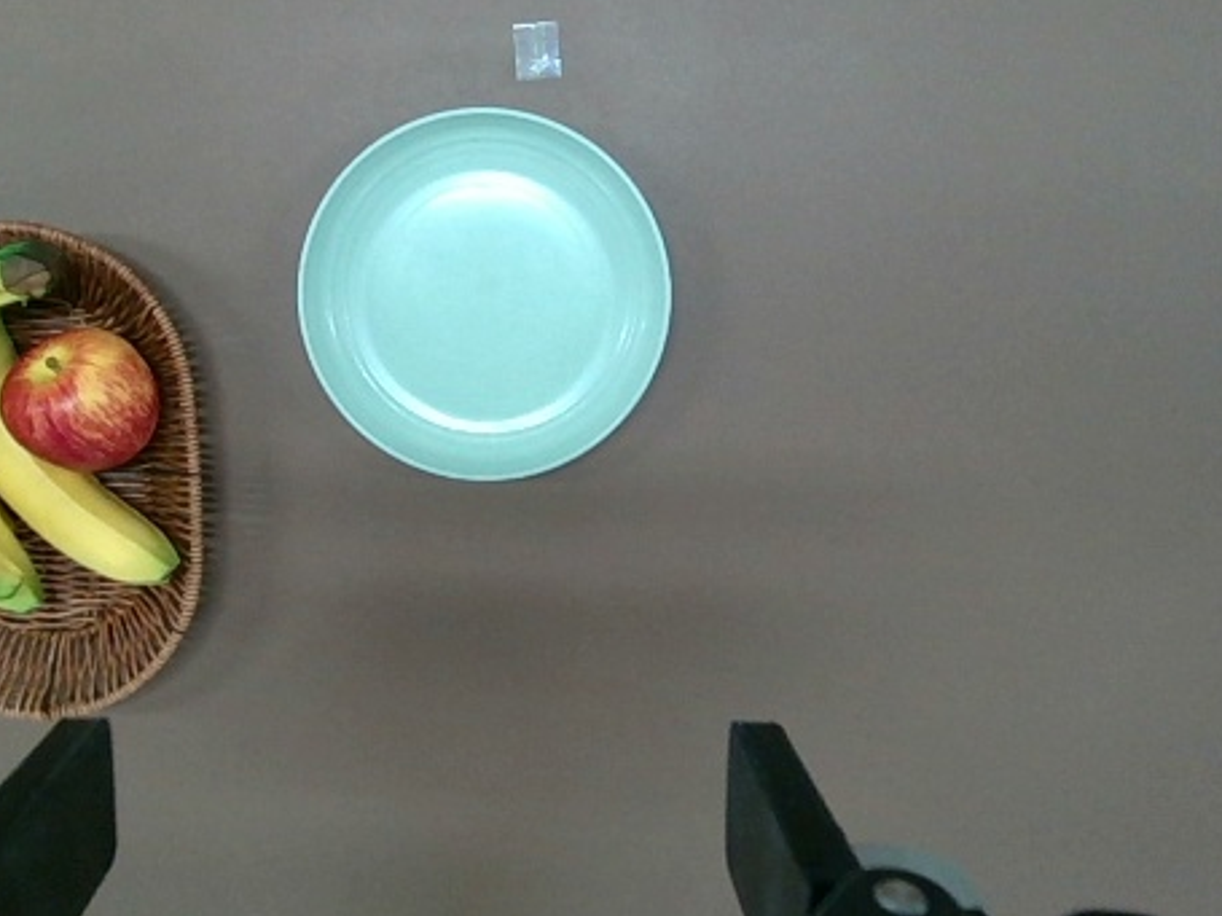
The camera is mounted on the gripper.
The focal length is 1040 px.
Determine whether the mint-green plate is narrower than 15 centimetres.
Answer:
no
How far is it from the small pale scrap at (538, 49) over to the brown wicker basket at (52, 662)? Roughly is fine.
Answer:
44 centimetres
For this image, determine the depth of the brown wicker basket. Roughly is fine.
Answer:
60 centimetres
